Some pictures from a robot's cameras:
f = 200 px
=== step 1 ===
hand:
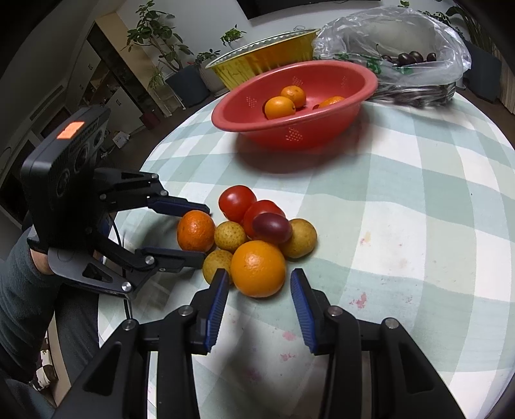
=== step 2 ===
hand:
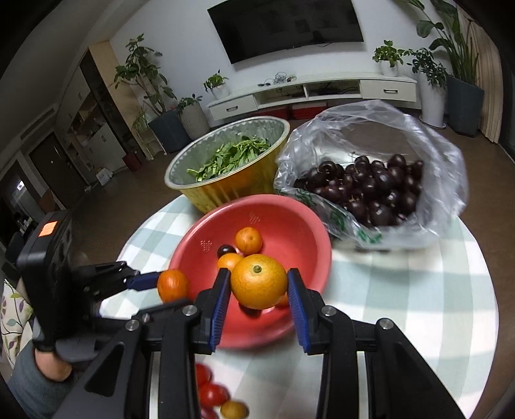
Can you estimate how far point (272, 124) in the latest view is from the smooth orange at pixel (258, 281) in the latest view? about 0.351 m
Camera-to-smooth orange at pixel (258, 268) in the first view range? about 0.112 m
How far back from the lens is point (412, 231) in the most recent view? about 0.138 m
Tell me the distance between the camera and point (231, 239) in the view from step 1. about 0.144 m
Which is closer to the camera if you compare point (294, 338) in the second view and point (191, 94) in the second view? point (294, 338) in the second view
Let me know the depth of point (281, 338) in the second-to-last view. about 0.111 m
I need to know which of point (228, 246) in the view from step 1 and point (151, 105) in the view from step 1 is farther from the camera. point (151, 105) in the view from step 1
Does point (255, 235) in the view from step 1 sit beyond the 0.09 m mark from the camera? yes
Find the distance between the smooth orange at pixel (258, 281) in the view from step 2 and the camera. about 0.100 m
